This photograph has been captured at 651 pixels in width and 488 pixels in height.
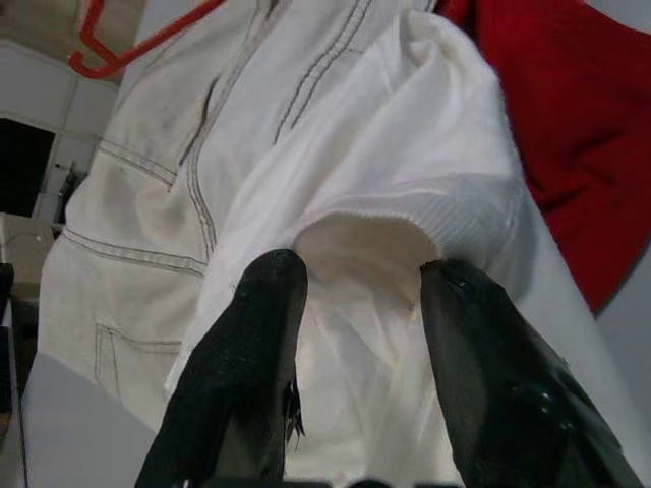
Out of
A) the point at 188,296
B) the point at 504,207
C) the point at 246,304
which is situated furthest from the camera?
the point at 188,296

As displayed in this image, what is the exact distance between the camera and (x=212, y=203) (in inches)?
7.95

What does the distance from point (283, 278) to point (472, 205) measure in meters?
0.05

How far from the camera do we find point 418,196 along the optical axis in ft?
0.32

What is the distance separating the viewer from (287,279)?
8.3 centimetres

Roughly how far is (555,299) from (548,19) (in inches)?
3.54

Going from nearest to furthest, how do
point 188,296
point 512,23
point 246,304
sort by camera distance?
point 246,304 → point 512,23 → point 188,296

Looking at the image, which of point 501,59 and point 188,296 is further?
point 188,296

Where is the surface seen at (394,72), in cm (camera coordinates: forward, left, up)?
(14.4, -2.3, 6.1)

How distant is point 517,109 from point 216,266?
14.2 centimetres

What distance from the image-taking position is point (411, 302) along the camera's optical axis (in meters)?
0.11

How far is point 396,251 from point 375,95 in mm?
70

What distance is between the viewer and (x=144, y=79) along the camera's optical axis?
29.4cm

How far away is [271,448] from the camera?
0.07 meters

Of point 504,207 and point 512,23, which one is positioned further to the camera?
point 512,23

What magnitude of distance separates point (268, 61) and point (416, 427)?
171mm

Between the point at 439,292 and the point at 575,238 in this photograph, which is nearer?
the point at 439,292

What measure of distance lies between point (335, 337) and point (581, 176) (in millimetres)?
91

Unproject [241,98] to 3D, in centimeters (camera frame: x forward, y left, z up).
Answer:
(19.9, 4.1, 7.1)

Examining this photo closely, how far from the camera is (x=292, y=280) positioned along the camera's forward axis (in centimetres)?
8.4

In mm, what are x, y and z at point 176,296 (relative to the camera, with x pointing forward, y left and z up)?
(265, 97, -32)

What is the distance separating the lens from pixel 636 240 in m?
0.12

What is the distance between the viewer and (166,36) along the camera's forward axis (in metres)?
0.28
